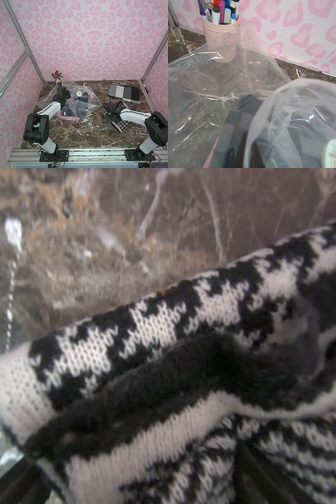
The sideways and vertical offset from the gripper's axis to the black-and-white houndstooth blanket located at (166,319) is 8 mm right and 63 mm up.
